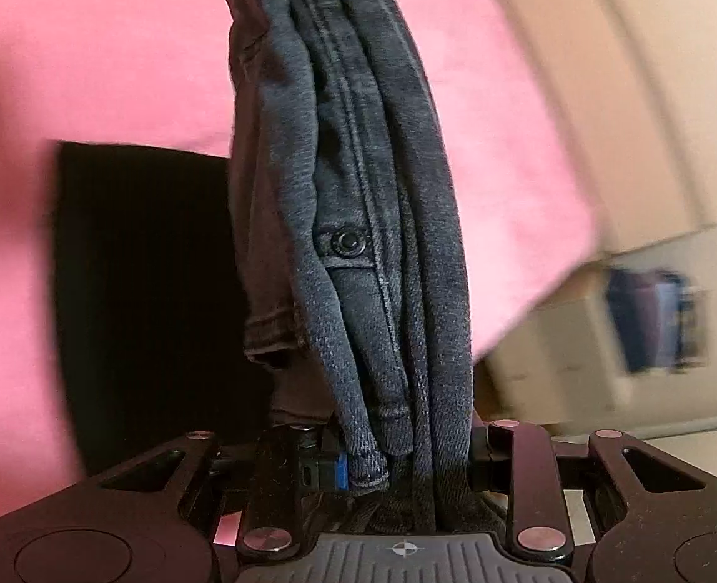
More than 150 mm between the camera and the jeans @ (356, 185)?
No
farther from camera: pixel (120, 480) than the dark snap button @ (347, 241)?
No
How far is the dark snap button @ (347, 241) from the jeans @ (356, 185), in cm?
Around 1.2 cm, point to point.
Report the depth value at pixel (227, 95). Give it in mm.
It's roughly 498 mm from the lens.
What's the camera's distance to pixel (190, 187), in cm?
About 42.4 cm from the camera.
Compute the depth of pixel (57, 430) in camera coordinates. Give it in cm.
Roughly 29.9 cm from the viewpoint.
